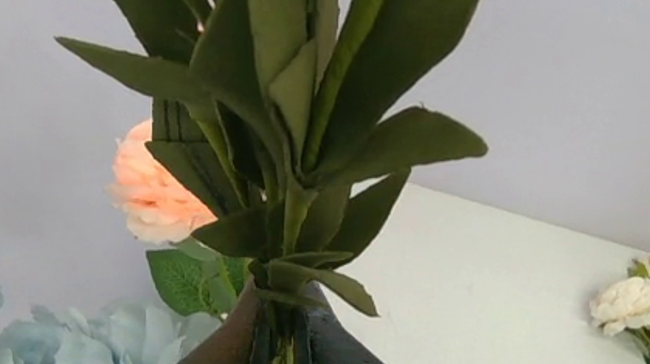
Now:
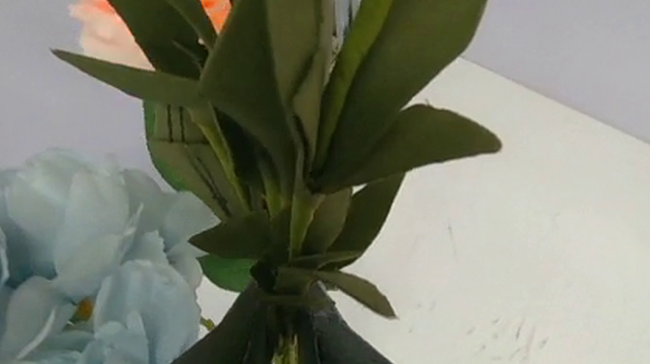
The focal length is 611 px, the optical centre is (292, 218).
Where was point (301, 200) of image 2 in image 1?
moved
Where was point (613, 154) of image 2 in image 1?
[506, 227]
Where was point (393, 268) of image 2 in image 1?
hidden
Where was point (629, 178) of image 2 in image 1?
[522, 245]
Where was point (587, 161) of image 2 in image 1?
[487, 236]
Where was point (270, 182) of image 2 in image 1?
moved
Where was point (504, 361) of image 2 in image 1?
out of view
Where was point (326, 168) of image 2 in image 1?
moved
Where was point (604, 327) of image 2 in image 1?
out of view
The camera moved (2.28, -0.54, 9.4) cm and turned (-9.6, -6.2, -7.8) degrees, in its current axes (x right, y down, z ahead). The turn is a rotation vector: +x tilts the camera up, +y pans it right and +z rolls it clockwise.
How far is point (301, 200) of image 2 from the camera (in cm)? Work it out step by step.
Match in image 1: it moved, so can't triangulate
Depth by eye ≈ 11.0 cm
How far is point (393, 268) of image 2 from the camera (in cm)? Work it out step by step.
Match in image 1: hidden, so can't triangulate
Depth by eye ≈ 53.7 cm
